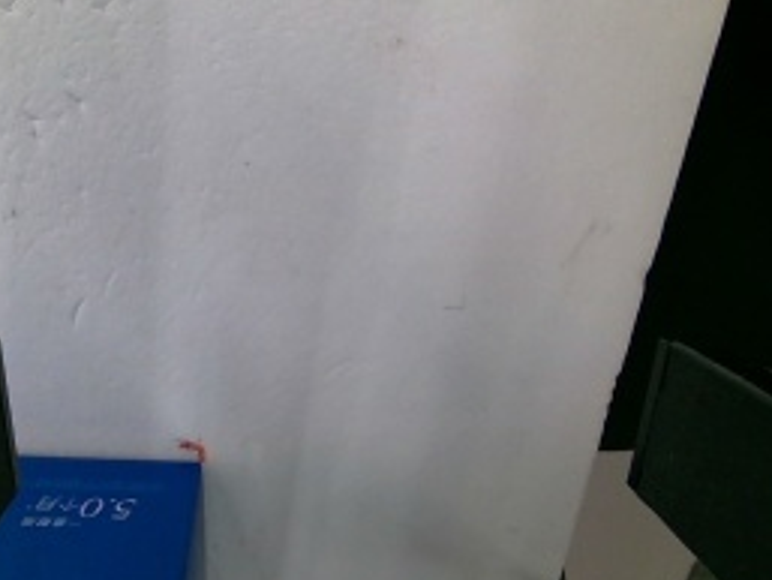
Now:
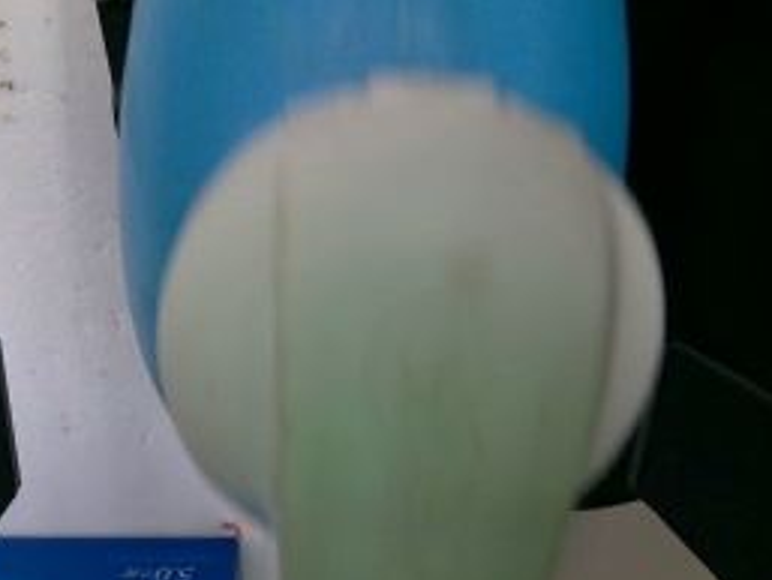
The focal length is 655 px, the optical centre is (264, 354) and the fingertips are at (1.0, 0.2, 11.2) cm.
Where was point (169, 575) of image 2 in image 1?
[101, 508]
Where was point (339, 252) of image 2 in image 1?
out of view
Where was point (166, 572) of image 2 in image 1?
[97, 504]
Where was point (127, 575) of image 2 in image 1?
[41, 507]
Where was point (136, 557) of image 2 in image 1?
[57, 483]
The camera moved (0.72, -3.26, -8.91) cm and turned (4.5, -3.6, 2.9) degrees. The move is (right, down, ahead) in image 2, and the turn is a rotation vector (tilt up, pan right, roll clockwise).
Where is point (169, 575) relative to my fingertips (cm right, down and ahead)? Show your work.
Match in image 1: (101, 508)
Lens distortion: small
Corrected for the turn = (101, 508) rotated by (-4.5, 3.6, -2.9) degrees = (150, 568)
Parallax in x = 150 - 169 = -19 px
Pixels from centre = 150 - 264 = -114 px
Depth = (focal length · move right - pixels from centre · move ahead) / parallax = (655 · 0.72 - (-114) · (-8.91)) / (-19) = (471.6 - 1015.74) / (-19) = -544.14 / (-19) = 28.6 cm
Right of the camera = (x - centre x) · depth / focal length = (169 - 264) · 28.6 / 655 = -4.1 cm
Down from the camera = (y - centre y) · depth / focal length = (575 - 354) · 28.6 / 655 = 9.6 cm
From the fingertips = (right, down, depth) - fingertips = (-4.1, 9.6, 28.6) - (1.0, 0.2, 11.2) = (-5.1, 9.4, 17.4) cm
Between the fingers? no
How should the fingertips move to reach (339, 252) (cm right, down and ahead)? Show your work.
Match in image 1: out of view, so can't triangulate
Estimated depth ≈ 9.1 cm
Right of the camera = (x - centre x) · depth / focal length = (339 - 264) · 9.1 / 655 = 1.0 cm
Down from the camera = (y - centre y) · depth / focal length = (252 - 354) · 9.1 / 655 = -1.4 cm
From the fingertips = (right, down, depth) - fingertips = (1.0, -1.4, 9.1) - (1.0, 0.2, 11.2) = (0.0, -1.6, -2.1) cm
Between the fingers? no
